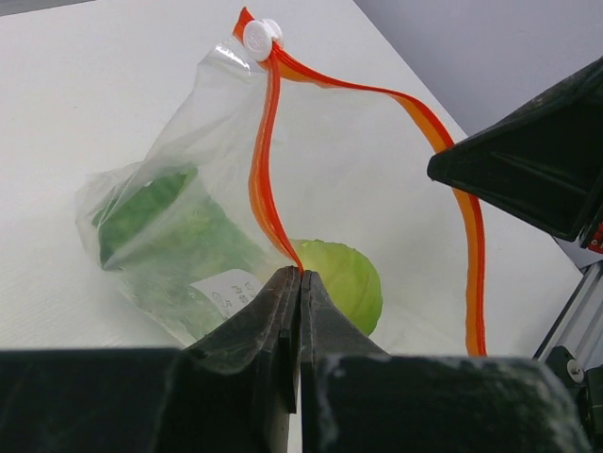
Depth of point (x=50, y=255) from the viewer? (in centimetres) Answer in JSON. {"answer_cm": 37.6}
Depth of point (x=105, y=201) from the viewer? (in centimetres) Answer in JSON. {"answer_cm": 39.5}
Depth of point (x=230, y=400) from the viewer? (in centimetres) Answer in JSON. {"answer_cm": 4.6}
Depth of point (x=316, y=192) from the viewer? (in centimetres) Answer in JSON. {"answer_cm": 51.4}
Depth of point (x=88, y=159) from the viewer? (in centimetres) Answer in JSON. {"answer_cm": 42.5}
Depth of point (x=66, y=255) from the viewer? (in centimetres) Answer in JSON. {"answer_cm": 38.0}
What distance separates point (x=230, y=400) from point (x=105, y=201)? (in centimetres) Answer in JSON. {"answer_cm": 39.4}
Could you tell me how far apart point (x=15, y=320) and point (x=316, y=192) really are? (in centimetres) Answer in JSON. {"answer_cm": 33.1}
